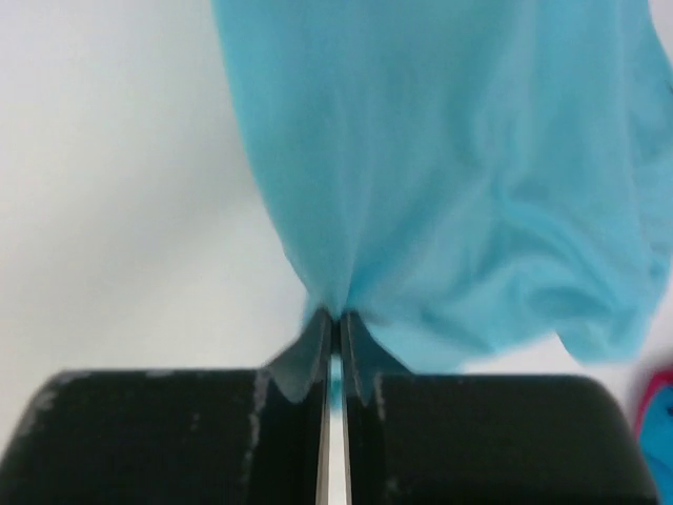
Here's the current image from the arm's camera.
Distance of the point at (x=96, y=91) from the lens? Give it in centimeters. 15.9 centimetres.
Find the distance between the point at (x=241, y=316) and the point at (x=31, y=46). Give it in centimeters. 14.6 centimetres.
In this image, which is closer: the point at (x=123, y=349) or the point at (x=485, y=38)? The point at (x=485, y=38).
